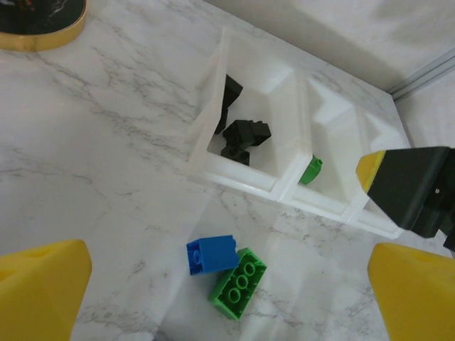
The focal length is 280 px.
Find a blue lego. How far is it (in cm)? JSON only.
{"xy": [210, 255], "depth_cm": 26.1}
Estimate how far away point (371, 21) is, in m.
0.56
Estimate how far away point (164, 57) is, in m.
0.37
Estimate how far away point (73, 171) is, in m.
0.26
